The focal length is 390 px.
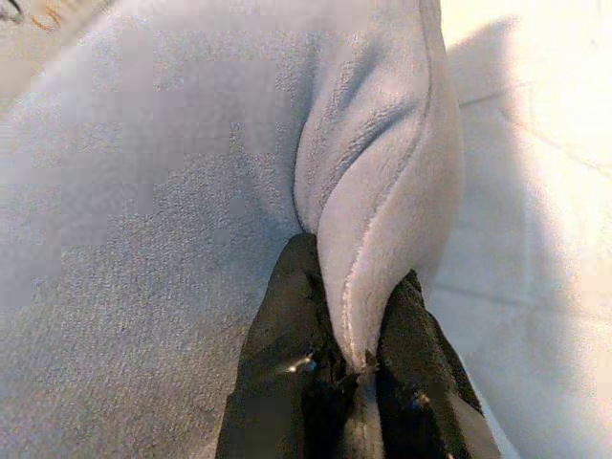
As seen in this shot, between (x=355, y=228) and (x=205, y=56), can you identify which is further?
(x=205, y=56)

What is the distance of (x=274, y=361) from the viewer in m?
0.061

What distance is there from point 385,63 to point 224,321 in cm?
6.9

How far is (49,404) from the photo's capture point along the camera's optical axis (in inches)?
2.81

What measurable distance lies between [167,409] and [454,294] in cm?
13.6

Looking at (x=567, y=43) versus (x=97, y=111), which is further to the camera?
(x=567, y=43)

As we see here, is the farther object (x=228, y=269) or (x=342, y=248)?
(x=228, y=269)

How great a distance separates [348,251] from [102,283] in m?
0.051

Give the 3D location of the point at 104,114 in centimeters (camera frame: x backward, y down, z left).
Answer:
(-8.9, -2.6, 4.7)

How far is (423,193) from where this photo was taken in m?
0.079

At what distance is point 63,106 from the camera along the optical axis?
0.089 m

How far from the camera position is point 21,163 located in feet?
0.278

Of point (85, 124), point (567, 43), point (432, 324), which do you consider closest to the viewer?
point (432, 324)

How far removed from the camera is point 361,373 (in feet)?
0.205

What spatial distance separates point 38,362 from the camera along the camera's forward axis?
2.85 inches

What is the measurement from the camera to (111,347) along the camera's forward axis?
7.7cm

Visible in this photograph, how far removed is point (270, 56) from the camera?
9.6cm

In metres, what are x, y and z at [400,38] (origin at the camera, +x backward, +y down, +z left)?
(-0.090, -0.044, -0.022)

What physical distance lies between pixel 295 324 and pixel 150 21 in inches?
3.17

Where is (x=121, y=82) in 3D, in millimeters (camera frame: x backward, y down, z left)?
(-91, -34, 44)

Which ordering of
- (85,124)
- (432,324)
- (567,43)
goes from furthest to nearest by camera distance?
(567,43), (85,124), (432,324)

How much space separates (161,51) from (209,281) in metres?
0.057

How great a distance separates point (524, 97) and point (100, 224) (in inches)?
8.45
